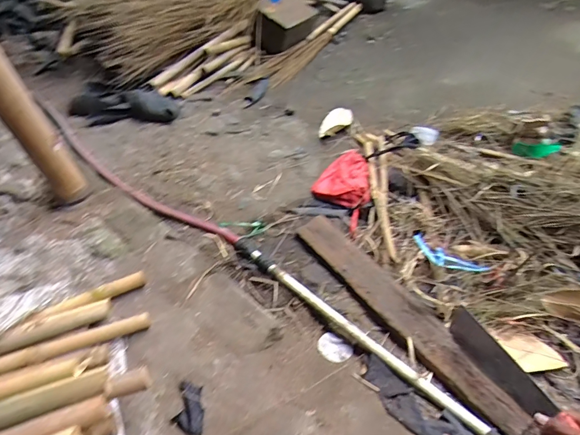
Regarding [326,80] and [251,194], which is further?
[326,80]

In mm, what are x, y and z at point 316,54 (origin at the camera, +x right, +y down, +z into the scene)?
(120, -731, 1713)

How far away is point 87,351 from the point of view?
667 mm

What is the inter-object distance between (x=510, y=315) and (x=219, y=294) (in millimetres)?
590

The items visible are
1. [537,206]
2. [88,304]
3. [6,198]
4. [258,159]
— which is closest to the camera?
[88,304]

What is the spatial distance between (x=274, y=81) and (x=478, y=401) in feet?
4.364

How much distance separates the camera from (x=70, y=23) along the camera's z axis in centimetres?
169.9

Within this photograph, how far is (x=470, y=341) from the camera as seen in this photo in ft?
2.214

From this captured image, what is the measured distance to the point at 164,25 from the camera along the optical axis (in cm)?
141.7

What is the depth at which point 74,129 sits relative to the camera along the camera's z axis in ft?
4.337

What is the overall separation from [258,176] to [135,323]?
1.894 ft

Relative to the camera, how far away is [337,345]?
76.5 cm

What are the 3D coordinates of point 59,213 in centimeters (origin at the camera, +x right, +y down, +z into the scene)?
(-59.0, -1.0, 97.4)

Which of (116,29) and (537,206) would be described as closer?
(537,206)

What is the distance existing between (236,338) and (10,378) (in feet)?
1.189

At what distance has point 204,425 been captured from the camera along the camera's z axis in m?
0.615

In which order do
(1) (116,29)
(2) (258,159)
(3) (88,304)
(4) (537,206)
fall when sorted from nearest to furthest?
1. (3) (88,304)
2. (4) (537,206)
3. (2) (258,159)
4. (1) (116,29)

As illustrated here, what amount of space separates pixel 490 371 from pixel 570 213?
1.420 feet

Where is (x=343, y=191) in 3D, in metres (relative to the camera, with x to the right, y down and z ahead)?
(0.144, -0.069, 1.034)

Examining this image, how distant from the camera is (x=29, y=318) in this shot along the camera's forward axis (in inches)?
27.07

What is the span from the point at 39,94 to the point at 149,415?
4.623ft

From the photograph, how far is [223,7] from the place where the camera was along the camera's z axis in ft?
4.743

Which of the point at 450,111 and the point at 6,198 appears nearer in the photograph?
the point at 6,198
